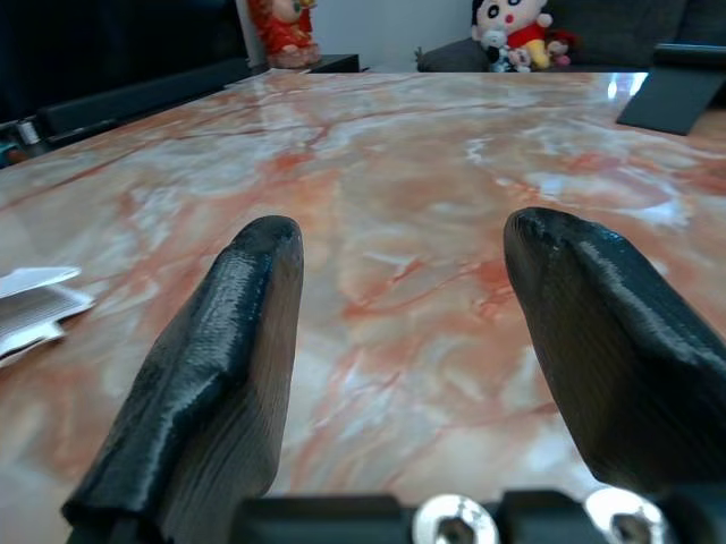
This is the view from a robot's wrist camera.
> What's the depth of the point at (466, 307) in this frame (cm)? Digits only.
23.8
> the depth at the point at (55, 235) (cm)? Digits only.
37.9
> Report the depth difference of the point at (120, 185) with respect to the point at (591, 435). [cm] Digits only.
39.1
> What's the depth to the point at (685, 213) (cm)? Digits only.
29.3
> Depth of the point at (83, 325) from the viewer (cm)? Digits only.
26.5
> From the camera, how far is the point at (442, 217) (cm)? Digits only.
32.2
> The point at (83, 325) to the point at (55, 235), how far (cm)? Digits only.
15.8
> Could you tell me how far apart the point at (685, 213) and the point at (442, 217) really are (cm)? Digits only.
15.3
